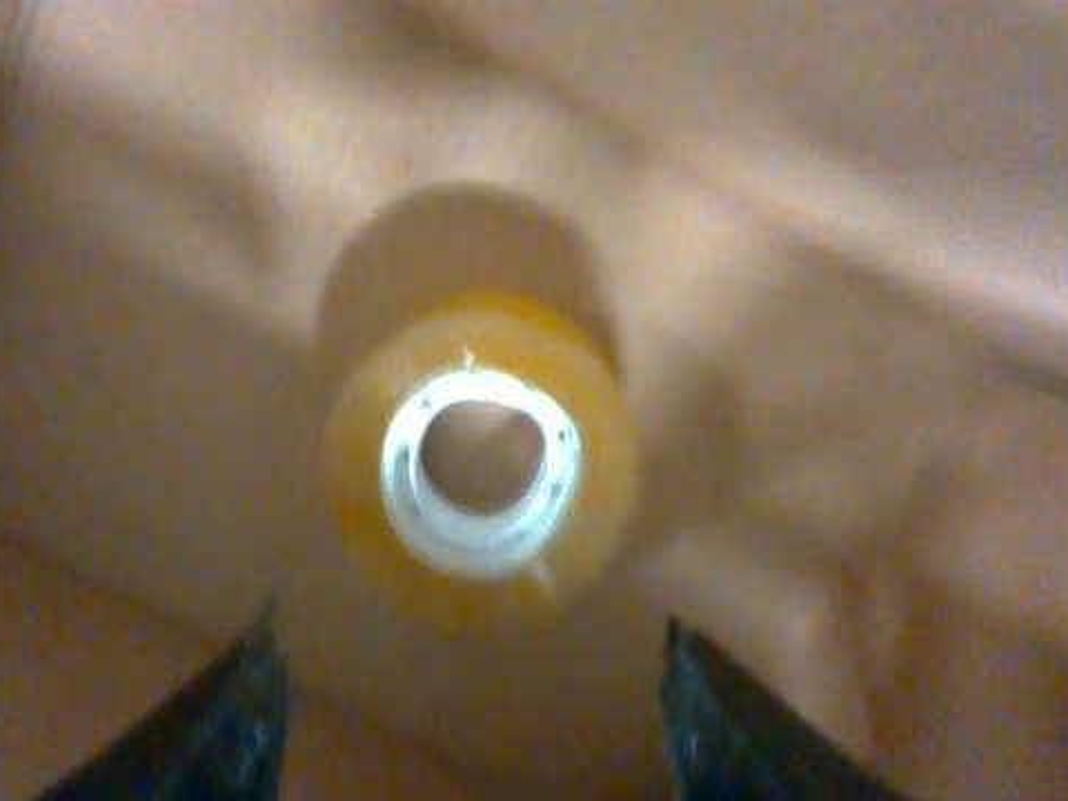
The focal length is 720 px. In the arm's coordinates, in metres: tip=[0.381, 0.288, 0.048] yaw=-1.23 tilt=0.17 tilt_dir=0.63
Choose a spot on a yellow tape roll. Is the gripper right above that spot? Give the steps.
Yellow tape roll: at (477, 566)
Going straight down, the gripper lands at: (491, 507)
Gap right in the picture ≈ -0.003 m
Gap up in the picture ≈ -0.011 m
Picture right, in the arm's axes = (cos(yaw), sin(yaw)) = (cos(-1.23), sin(-1.23)) = (0.334, -0.942)
Picture up, in the arm's axes = (-sin(yaw), cos(yaw)) = (0.942, 0.334)
Move = gap right * picture right + gap up * picture up = -0.003 * (0.334, -0.942) + (-0.011) * (0.942, 0.334) = (-0.011, -0.001) m
Goal = tip + move = (0.381, 0.288) + (-0.011, -0.001) = (0.370, 0.287) m
Distance to move = sqrt((-0.011)^2 + (-0.001)^2) = 0.011 m
Lined up (within 0.02 m)? 0.011 < 0.02, so yes
